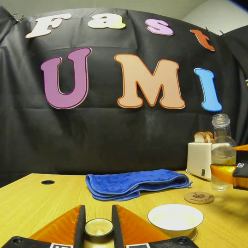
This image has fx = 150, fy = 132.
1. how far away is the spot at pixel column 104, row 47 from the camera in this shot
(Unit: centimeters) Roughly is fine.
70 cm.
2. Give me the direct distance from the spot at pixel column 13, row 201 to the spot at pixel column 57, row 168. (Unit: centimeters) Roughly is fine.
35 cm.
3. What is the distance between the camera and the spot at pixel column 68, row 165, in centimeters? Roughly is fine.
62 cm.
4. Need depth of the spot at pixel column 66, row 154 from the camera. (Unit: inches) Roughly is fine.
24 in.
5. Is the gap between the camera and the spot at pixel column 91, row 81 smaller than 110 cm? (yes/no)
Yes.
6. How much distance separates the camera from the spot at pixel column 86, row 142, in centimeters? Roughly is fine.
64 cm.
